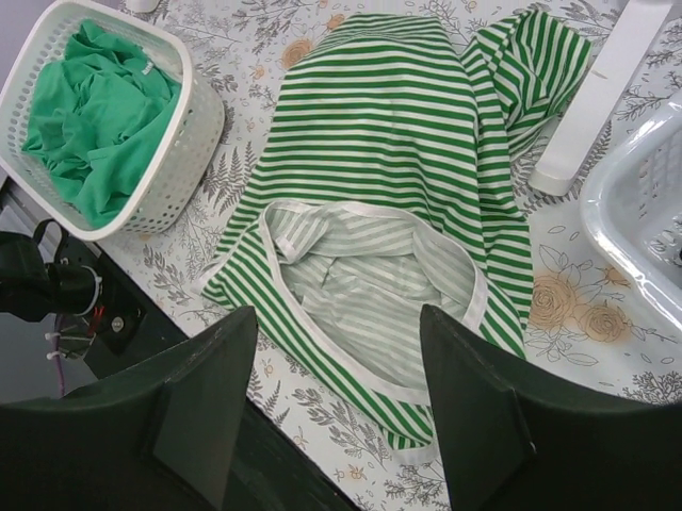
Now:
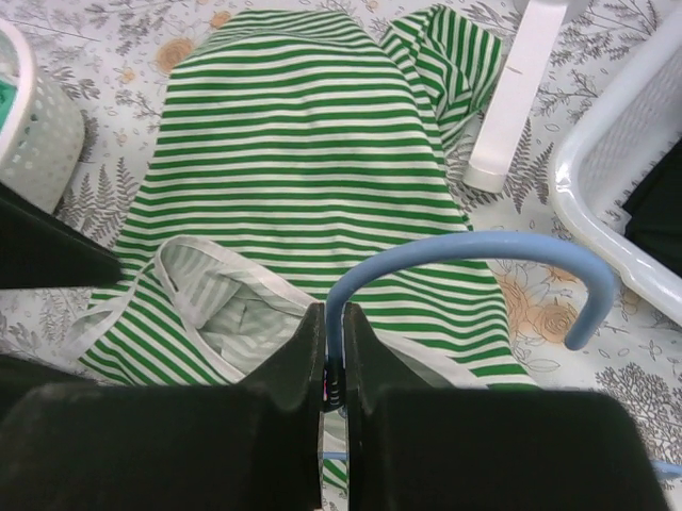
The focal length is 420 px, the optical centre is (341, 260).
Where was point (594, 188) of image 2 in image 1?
[657, 200]
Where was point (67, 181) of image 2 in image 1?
[210, 159]
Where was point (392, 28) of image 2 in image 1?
[476, 37]
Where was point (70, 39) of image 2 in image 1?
[220, 41]
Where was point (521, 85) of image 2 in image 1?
[604, 90]
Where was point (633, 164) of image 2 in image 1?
out of view
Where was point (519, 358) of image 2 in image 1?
[559, 349]
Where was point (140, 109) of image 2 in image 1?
[266, 101]
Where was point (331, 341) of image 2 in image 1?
moved
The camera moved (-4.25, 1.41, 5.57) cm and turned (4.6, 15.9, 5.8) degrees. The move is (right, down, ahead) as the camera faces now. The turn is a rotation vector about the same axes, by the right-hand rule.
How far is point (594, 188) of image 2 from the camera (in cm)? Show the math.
Match in image 1: (657, 200)
Lens distortion: small
Corrected for the turn = (657, 200) rotated by (-4.6, -15.9, -5.8) degrees = (496, 219)
Disparity in x = 496 - 594 = -98 px
Pixels from centre = 496 - 341 = 155 px
Depth = (focal length * move right - pixels from centre * move ahead) / disparity = (420 * (-4.25) - 155 * 5.57) / (-98) = (-1785 - 863.35) / (-98) = -2648.35 / (-98) = 27.0 cm
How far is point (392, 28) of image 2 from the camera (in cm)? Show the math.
Match in image 1: (476, 37)
Lens distortion: small
Corrected for the turn = (476, 37) rotated by (-4.6, -15.9, -5.8) degrees = (333, 81)
Disparity in x = 333 - 392 = -59 px
Pixels from centre = 333 - 341 = -8 px
Depth = (focal length * move right - pixels from centre * move ahead) / disparity = (420 * (-4.25) - (-8) * 5.57) / (-59) = (-1785 - (-44.56)) / (-59) = -1740.44 / (-59) = 29.5 cm
